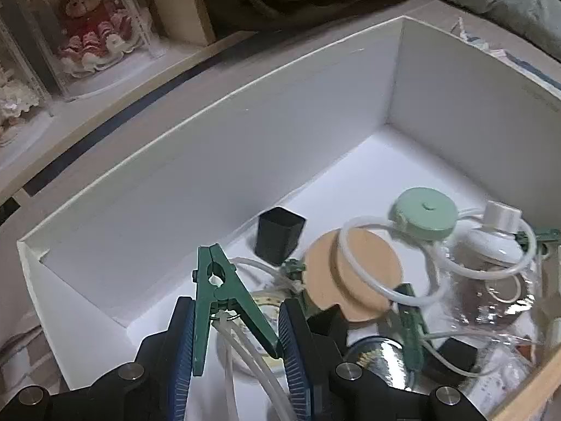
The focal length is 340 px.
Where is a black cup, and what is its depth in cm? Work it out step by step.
Position in the image: (280, 235)
Edges: (257, 227), (297, 245)
Apparent size = √((297 − 257)² + (245 − 227)²) = 44 px
Physical size ≈ 3.0 cm
Depth = focal length × physical size ÷ apparent size = 340 × 3.0 ÷ 44 = 23.2 cm
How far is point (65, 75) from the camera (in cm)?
41.4
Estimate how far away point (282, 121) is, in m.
0.197
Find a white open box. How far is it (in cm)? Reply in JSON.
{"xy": [236, 153], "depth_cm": 18.8}
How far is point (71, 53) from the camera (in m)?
0.403
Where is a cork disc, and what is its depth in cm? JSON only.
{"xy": [353, 278], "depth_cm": 19.6}
